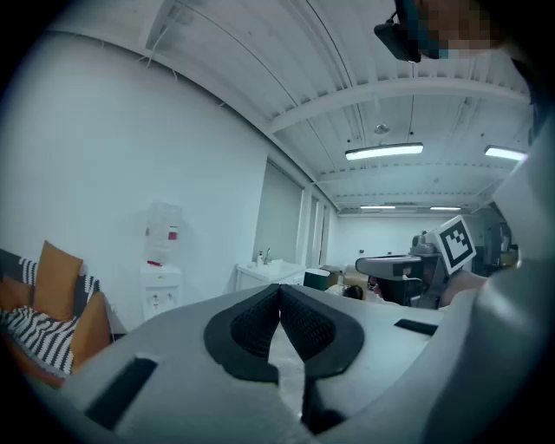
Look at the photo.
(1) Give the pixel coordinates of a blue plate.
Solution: The camera can't see the blue plate from here.
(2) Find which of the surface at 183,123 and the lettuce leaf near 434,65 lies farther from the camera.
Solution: I can't find the lettuce leaf in this picture.
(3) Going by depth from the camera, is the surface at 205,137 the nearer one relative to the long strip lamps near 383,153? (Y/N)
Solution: Y
